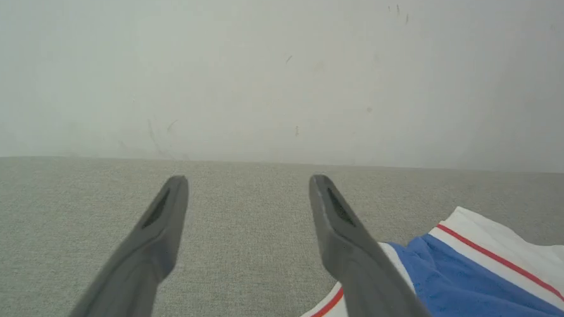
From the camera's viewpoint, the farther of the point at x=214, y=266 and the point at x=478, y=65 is the point at x=478, y=65.
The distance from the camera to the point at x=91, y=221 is 0.291 meters.
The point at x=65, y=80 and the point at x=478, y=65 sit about 0.699 meters from each other.
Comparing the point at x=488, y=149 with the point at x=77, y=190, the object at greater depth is the point at x=488, y=149.
